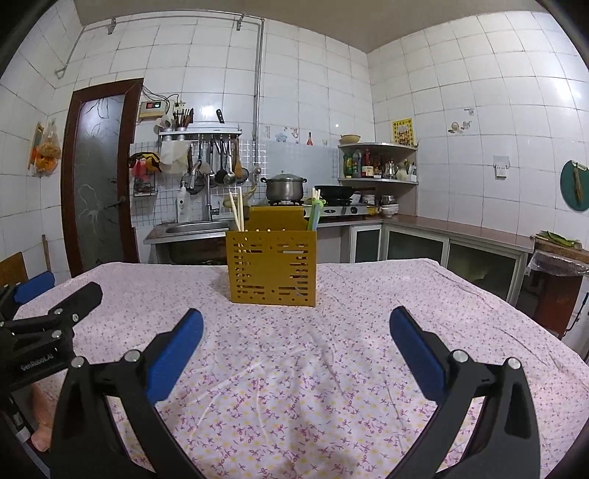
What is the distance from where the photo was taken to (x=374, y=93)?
6.632 feet

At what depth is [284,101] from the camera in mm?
1644

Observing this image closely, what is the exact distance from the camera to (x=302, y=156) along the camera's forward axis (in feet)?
5.996

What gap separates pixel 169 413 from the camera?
0.143 metres

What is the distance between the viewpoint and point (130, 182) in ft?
4.023

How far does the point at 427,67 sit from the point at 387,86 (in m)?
0.544

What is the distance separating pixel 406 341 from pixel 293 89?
208.7 cm

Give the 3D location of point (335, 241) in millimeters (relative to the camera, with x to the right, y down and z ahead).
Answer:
(262, -2, 1485)

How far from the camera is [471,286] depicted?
0.376 metres

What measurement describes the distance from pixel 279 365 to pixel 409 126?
89.50 inches

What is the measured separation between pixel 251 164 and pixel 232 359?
158.9 cm

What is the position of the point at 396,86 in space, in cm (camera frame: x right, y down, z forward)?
(103.8, -159.7, 176.1)

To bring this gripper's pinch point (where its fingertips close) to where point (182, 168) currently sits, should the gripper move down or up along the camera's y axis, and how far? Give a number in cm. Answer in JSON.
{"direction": "up", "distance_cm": 51.3}

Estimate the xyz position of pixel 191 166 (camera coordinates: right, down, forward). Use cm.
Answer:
(-71.5, -51.7, 138.2)

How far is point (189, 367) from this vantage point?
8.39 inches

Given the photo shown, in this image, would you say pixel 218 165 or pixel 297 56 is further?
pixel 297 56

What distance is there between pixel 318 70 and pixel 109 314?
7.708ft

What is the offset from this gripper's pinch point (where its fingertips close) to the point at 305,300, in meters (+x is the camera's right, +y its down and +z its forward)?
(0.016, 0.064, 0.250)

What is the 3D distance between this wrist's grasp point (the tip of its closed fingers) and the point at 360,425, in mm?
136

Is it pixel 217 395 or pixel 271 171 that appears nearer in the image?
pixel 217 395

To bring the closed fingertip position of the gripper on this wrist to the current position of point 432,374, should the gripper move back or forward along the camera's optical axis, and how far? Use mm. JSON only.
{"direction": "back", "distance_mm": 69}

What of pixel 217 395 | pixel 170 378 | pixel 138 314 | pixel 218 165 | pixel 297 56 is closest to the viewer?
pixel 170 378

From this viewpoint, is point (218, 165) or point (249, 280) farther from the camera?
point (218, 165)

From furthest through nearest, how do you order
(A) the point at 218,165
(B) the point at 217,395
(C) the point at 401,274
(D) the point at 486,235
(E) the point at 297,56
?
(E) the point at 297,56, (A) the point at 218,165, (D) the point at 486,235, (C) the point at 401,274, (B) the point at 217,395

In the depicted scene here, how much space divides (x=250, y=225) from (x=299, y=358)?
272 mm

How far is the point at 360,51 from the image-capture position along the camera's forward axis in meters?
1.894

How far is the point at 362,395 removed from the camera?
18.0cm
